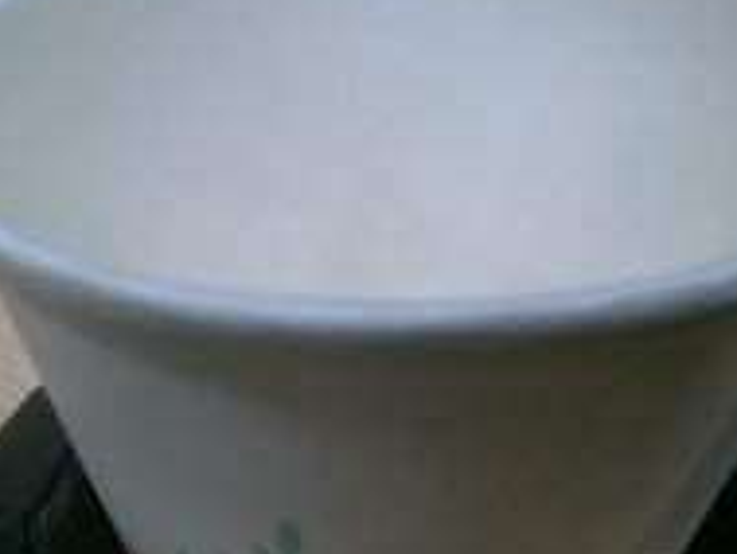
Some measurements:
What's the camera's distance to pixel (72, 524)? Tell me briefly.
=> 7.0 centimetres, roughly.
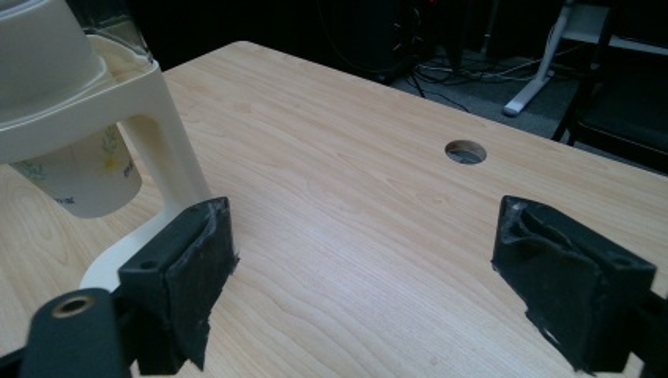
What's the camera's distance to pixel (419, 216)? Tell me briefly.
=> 34.8 centimetres, roughly.
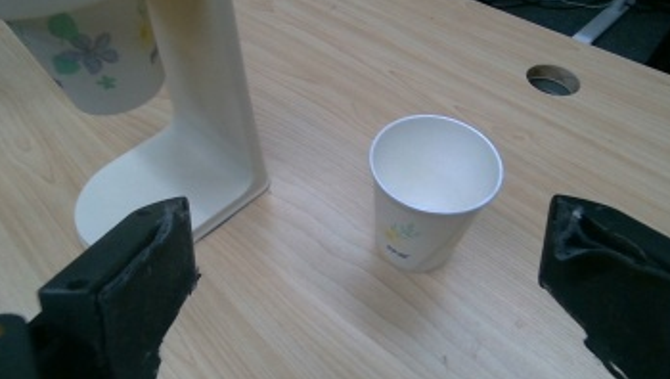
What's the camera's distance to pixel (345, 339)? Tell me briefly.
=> 24.4 centimetres, roughly.
